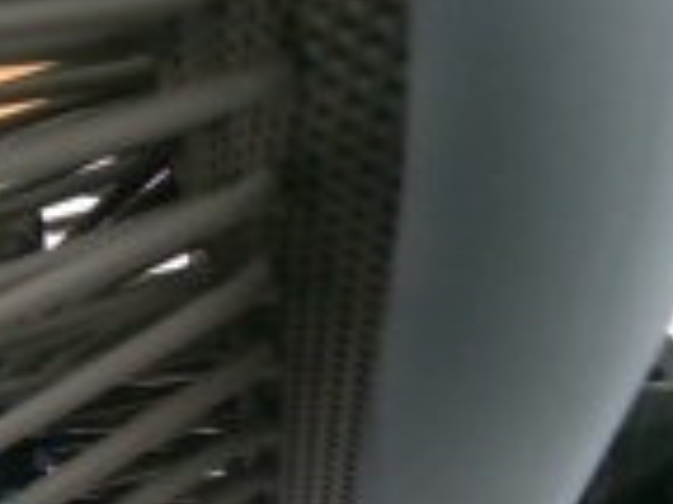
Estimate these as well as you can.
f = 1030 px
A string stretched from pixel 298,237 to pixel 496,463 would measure 2 cm.
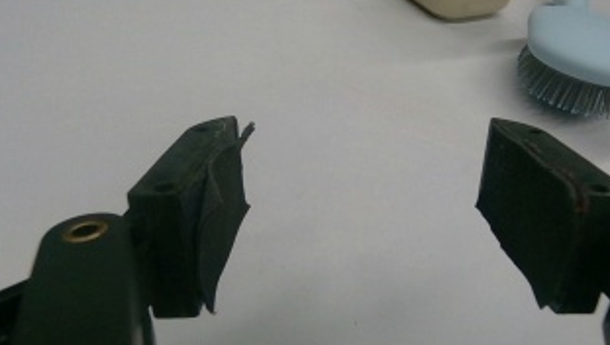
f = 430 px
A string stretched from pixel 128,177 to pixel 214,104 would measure 6 cm.
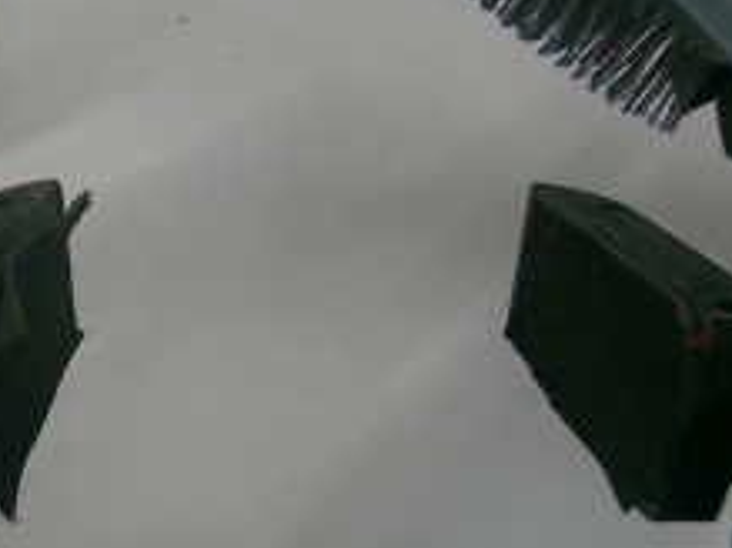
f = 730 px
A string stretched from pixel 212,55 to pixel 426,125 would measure 10 cm.
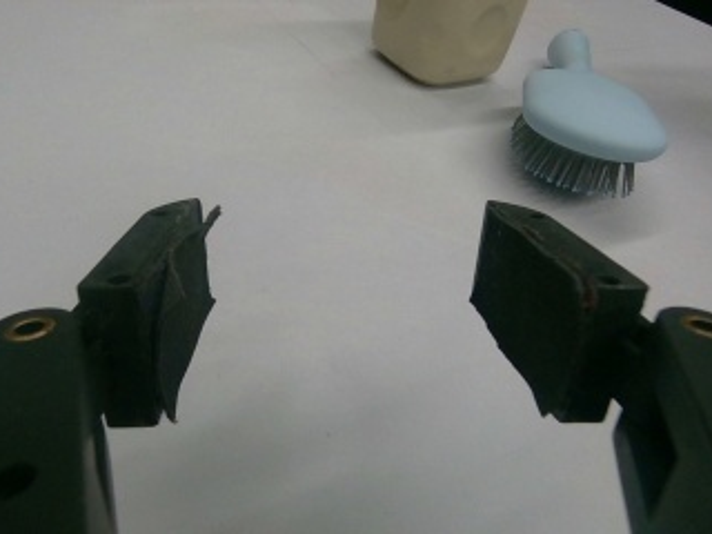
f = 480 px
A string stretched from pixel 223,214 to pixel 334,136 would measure 9 cm.
